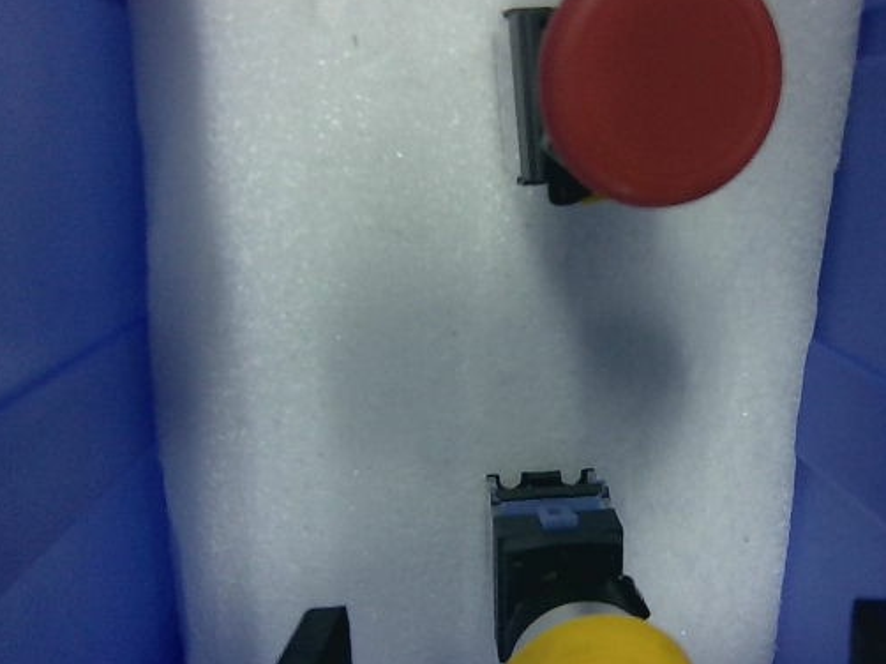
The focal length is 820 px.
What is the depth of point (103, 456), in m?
0.178
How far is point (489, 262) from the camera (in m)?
0.201
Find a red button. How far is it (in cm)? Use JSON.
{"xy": [660, 50], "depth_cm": 12.0}
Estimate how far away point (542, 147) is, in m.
0.148
